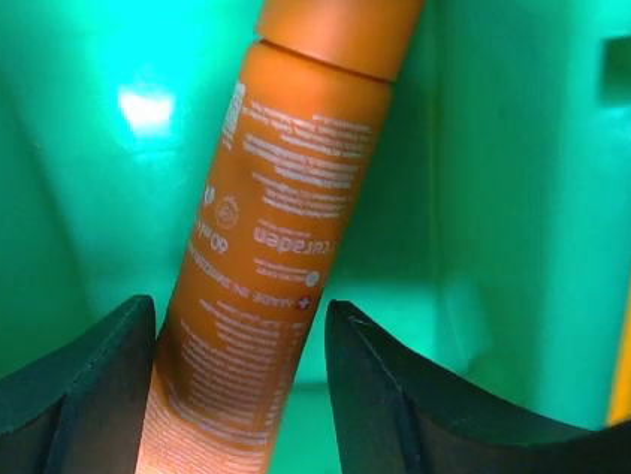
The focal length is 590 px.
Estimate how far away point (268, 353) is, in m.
0.130
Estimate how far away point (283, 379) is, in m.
0.136
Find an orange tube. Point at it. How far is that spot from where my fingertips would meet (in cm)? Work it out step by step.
Where the fingertips would meet: at (238, 311), depth ≈ 14.9 cm
Orange tube: at (307, 111), depth ≈ 10.9 cm
Forward = object depth - fingertip depth = 10.9 - 14.9 = -4.0 cm
Right of the fingertips ≈ 1.4 cm
Down from the fingertips ≈ -4.2 cm
Distance = sqrt(forward^2 + right^2 + down^2) = sqrt((-4.0)^2 + 1.4^2 + (-4.2)^2) = 6.0 cm
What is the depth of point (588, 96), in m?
0.064
